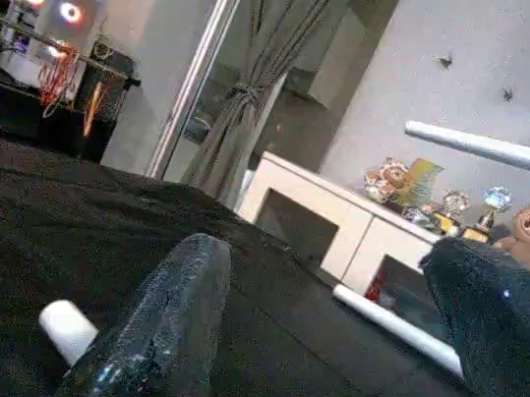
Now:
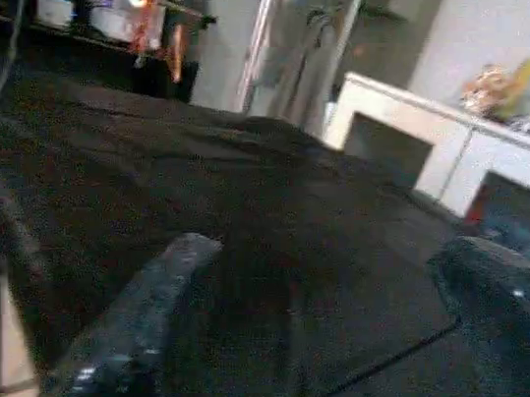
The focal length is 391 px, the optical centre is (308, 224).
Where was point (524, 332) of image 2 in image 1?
on the gripper
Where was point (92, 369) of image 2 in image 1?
on the gripper
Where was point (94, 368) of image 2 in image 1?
on the gripper
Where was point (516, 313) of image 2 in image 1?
on the gripper
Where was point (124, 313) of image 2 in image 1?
on the gripper
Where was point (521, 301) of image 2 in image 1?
on the gripper
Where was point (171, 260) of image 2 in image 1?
on the gripper
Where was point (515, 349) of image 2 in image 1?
on the gripper
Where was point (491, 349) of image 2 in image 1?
on the gripper
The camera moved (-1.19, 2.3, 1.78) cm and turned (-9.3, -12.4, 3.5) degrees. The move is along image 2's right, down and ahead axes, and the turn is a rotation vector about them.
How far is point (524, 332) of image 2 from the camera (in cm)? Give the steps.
Match in image 1: it moves with the camera, so can't triangulate
Depth ≈ 7.3 cm
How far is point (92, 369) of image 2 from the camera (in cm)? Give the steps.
Match in image 1: it moves with the camera, so can't triangulate
Depth ≈ 5.8 cm
